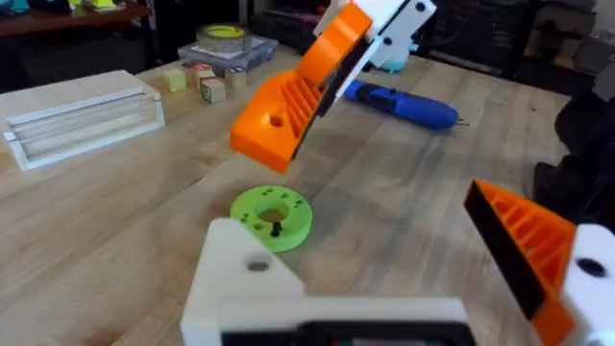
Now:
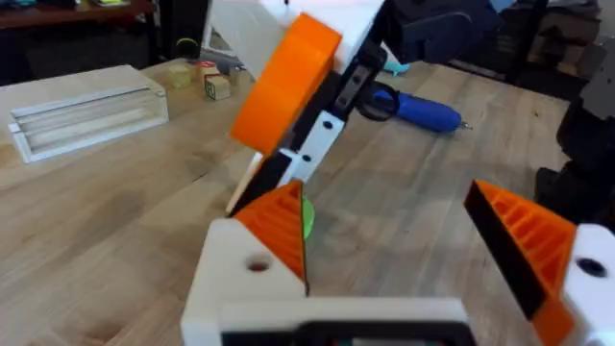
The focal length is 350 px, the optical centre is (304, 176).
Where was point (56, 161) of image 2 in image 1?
[53, 169]
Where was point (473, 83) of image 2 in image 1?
[469, 79]
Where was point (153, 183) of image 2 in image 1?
[150, 187]
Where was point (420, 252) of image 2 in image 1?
[419, 250]
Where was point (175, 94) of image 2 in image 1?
[171, 98]
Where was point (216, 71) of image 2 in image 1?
[212, 74]
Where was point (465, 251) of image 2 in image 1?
[464, 249]
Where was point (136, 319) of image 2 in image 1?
[136, 325]
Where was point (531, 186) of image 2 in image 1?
[530, 181]
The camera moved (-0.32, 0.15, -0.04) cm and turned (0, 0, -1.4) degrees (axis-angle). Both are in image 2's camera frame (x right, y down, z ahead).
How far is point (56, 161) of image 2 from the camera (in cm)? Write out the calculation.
Match in image 1: (53, 169)
Lens distortion: small
With the camera's turn undone = (53, 169) rotated by (0, 0, 1.4) degrees = (53, 163)
Shift in x = 53 - 56 = -3 px, too small to triangulate
Depth by eye: about 42.7 cm
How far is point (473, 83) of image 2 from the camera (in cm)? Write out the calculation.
Match in image 1: (469, 79)
Lens distortion: small
With the camera's turn undone = (469, 79) rotated by (0, 0, 1.4) degrees = (471, 83)
Shift in x = 471 - 473 = -2 px, too small to triangulate
Depth by eye: about 83.0 cm
